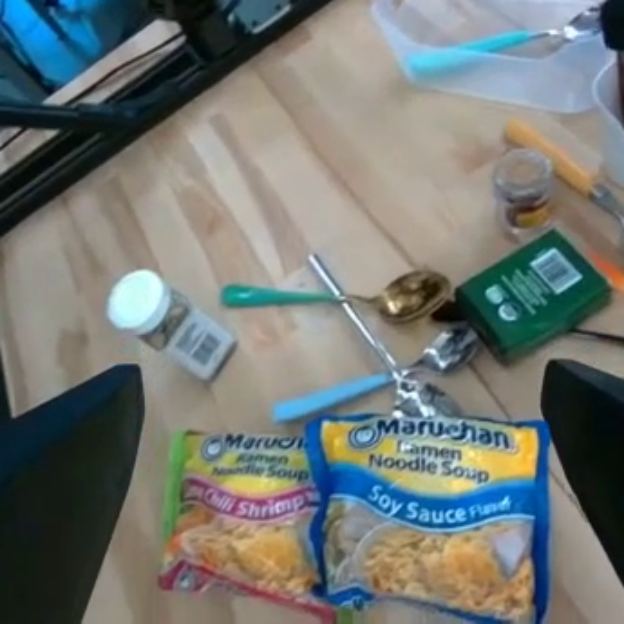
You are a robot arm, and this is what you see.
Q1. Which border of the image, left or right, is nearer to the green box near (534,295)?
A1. right

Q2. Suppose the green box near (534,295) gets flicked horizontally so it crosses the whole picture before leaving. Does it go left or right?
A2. left

